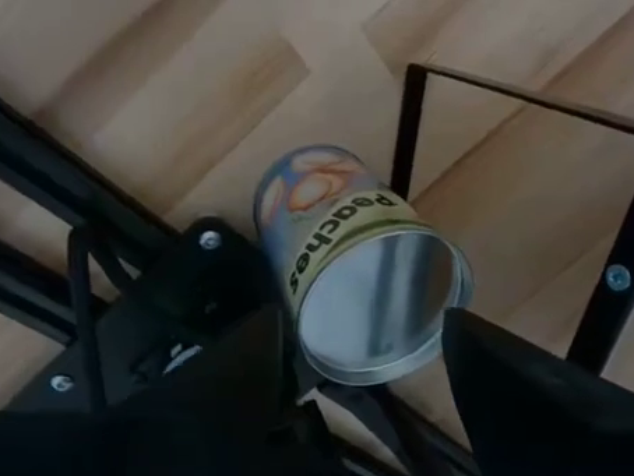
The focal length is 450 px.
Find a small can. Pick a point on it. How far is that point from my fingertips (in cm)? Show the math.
Where the fingertips would meet: pixel (373, 331), depth ≈ 11.0 cm
Small can: pixel (373, 275), depth ≈ 16.4 cm
Ahead = object depth - fingertip depth = 16.4 - 11.0 = 5.4 cm
Right of the fingertips ≈ 0.5 cm
Down from the fingertips ≈ -1.1 cm
Straight-line distance = √(ahead² + right² + down²) = √(5.4² + 0.5² + (-1.1)²) = 5.5 cm
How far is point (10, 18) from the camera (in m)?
0.171
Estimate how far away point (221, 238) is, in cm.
21.7
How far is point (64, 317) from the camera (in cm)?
21.9
